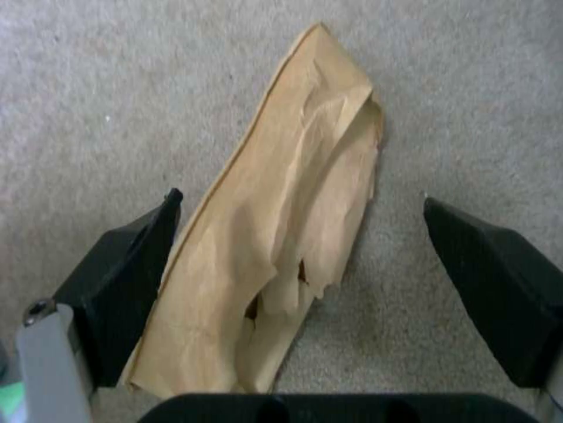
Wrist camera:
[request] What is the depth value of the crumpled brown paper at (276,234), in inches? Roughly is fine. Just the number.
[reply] 5
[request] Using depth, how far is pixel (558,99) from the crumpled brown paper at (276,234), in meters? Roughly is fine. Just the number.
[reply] 0.19
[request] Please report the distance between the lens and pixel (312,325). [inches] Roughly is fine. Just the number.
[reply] 6
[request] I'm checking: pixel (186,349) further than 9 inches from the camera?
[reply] nope
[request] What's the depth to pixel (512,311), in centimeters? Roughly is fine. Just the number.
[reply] 8
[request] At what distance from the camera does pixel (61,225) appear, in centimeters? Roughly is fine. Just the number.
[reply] 21
